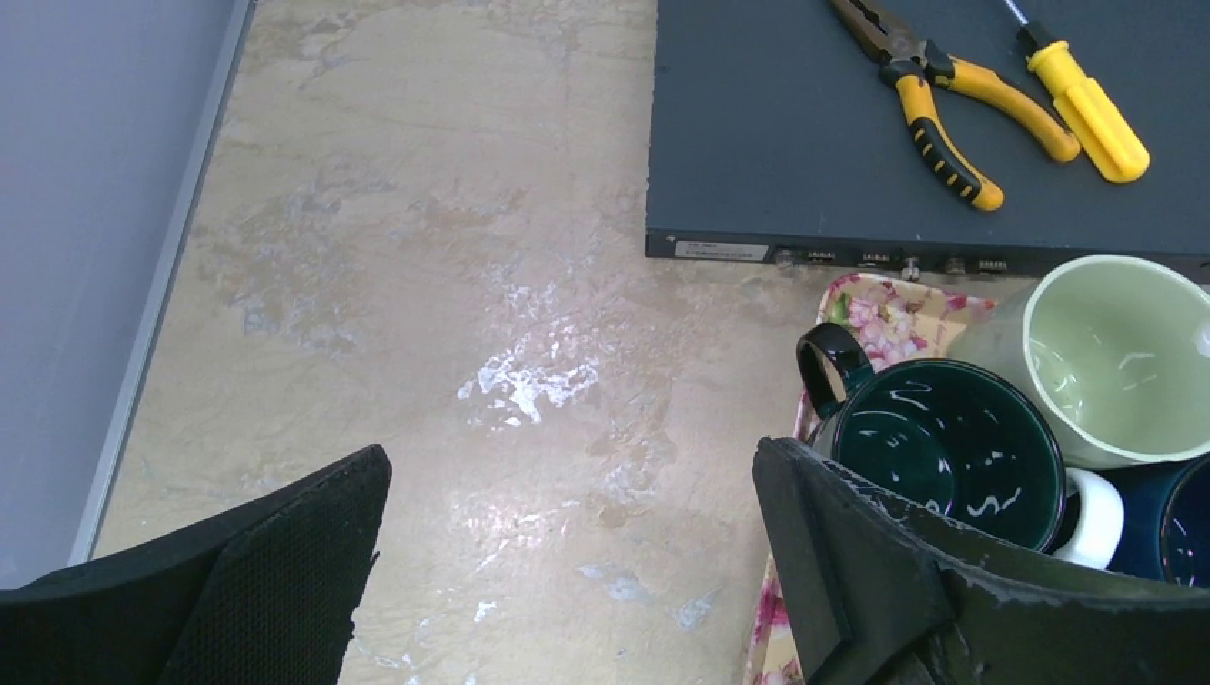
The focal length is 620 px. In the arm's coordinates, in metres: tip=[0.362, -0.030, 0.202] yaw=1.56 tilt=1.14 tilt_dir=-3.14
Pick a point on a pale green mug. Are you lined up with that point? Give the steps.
Pale green mug: pixel (1095, 338)
Where the gripper would land if lowered vertically: (611, 501)
Error right in the picture: about 0.236 m
Error up in the picture: about 0.072 m
Picture right, in the arm's axes = (cos(yaw), sin(yaw)) = (cos(1.56), sin(1.56)) = (0.011, 1.000)
Picture up, in the arm's axes = (-sin(yaw), cos(yaw)) = (-1.000, 0.011)
Move = error right * picture right + error up * picture up = 0.236 * (0.011, 1.000) + 0.072 * (-1.000, 0.011) = (-0.069, 0.237) m
Goal = tip + move = (0.362, -0.030) + (-0.069, 0.237) = (0.293, 0.207) m
Length of the move = sqrt((-0.069)^2 + 0.237^2) = 0.247 m
Lined up (within 0.02 m)? 0.247 >= 0.02, so no
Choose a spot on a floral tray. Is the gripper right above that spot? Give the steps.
Floral tray: pixel (905, 317)
Where the gripper would land if lowered vertically: (611, 501)
Error right in the picture: about 0.166 m
Error up in the picture: about 0.099 m
Picture right, in the arm's axes = (cos(yaw), sin(yaw)) = (cos(1.56), sin(1.56)) = (0.011, 1.000)
Picture up, in the arm's axes = (-sin(yaw), cos(yaw)) = (-1.000, 0.011)
Move = error right * picture right + error up * picture up = 0.166 * (0.011, 1.000) + 0.099 * (-1.000, 0.011) = (-0.097, 0.167) m
Goal = tip + move = (0.362, -0.030) + (-0.097, 0.167) = (0.265, 0.137) m
Length of the move = sqrt((-0.097)^2 + 0.167^2) = 0.193 m
Lined up (within 0.02 m)? 0.193 >= 0.02, so no
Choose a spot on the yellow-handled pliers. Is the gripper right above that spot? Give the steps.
Yellow-handled pliers: pixel (918, 64)
Where the gripper would land if lowered vertically: (611, 501)
Error right in the picture: about 0.168 m
Error up in the picture: about 0.223 m
Picture right, in the arm's axes = (cos(yaw), sin(yaw)) = (cos(1.56), sin(1.56)) = (0.011, 1.000)
Picture up, in the arm's axes = (-sin(yaw), cos(yaw)) = (-1.000, 0.011)
Move = error right * picture right + error up * picture up = 0.168 * (0.011, 1.000) + 0.223 * (-1.000, 0.011) = (-0.221, 0.170) m
Goal = tip + move = (0.362, -0.030) + (-0.221, 0.170) = (0.141, 0.140) m
Length of the move = sqrt((-0.221)^2 + 0.170^2) = 0.279 m
Lined up (within 0.02 m)? 0.279 >= 0.02, so no
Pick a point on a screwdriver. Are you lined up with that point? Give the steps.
Screwdriver: pixel (1095, 120)
Where the gripper would land if lowered vertically: (611, 501)
Error right in the picture: about 0.249 m
Error up in the picture: about 0.183 m
Picture right, in the arm's axes = (cos(yaw), sin(yaw)) = (cos(1.56), sin(1.56)) = (0.011, 1.000)
Picture up, in the arm's axes = (-sin(yaw), cos(yaw)) = (-1.000, 0.011)
Move = error right * picture right + error up * picture up = 0.249 * (0.011, 1.000) + 0.183 * (-1.000, 0.011) = (-0.180, 0.251) m
Goal = tip + move = (0.362, -0.030) + (-0.180, 0.251) = (0.182, 0.221) m
Length of the move = sqrt((-0.180)^2 + 0.251^2) = 0.309 m
Lined up (within 0.02 m)? 0.309 >= 0.02, so no
